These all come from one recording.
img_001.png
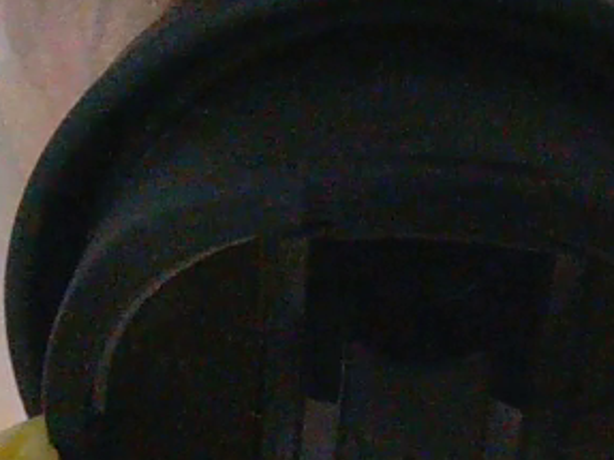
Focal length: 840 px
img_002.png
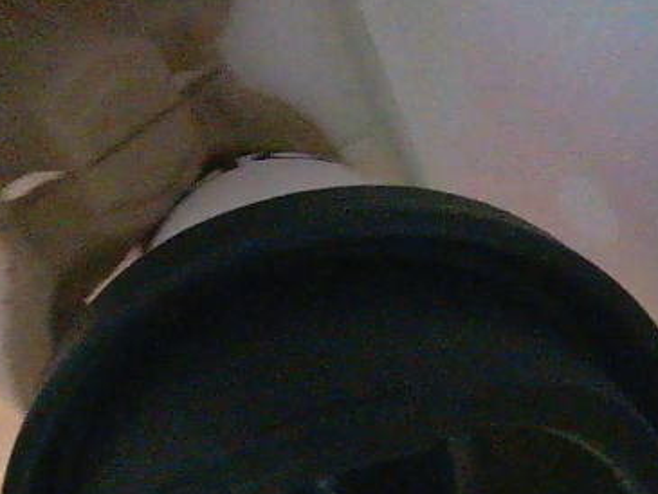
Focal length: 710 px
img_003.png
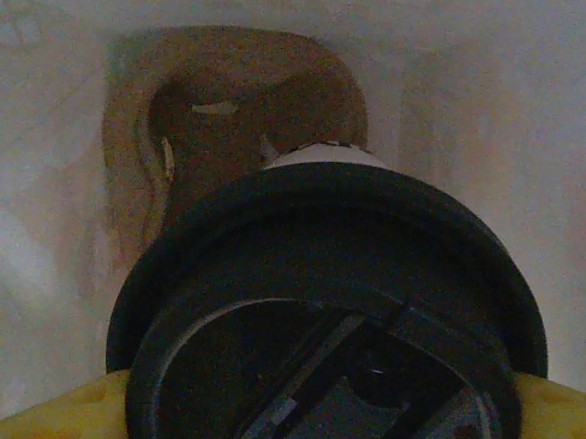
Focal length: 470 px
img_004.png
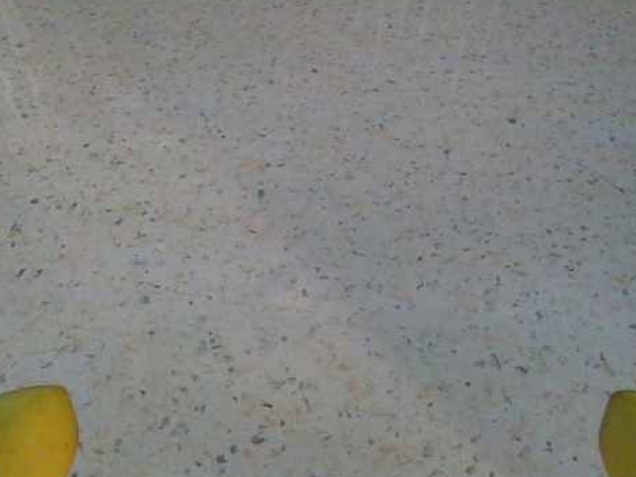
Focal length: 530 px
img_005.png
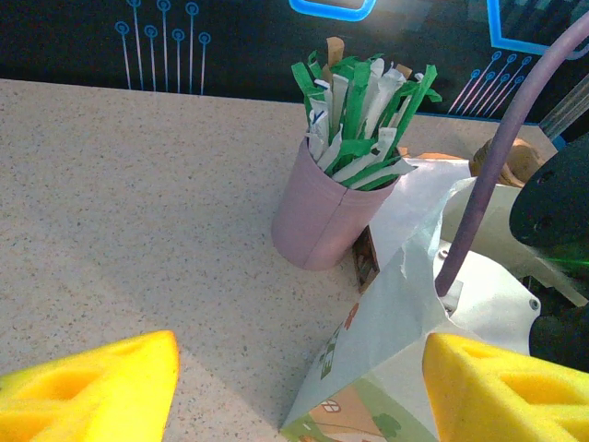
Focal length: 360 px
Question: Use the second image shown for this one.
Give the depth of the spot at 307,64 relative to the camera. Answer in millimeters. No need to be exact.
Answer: 188

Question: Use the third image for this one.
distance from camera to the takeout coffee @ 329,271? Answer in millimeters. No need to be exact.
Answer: 70

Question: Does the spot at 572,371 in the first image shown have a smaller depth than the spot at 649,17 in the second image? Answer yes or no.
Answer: yes

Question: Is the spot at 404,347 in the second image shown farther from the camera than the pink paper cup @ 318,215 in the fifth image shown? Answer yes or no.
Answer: no

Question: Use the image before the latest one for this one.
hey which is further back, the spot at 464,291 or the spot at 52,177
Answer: spot at 52,177

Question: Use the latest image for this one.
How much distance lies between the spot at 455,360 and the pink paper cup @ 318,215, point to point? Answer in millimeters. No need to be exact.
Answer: 285

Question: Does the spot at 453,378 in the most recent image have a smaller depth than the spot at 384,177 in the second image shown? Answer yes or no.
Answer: yes

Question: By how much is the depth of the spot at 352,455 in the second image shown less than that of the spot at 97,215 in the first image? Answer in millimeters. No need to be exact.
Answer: 22

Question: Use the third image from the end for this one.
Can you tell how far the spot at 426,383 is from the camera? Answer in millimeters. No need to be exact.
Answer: 75

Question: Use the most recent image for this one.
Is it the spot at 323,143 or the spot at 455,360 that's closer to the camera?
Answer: spot at 455,360

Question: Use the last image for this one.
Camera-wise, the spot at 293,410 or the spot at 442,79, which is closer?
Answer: spot at 293,410

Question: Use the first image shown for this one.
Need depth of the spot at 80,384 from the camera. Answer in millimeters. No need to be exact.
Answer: 81

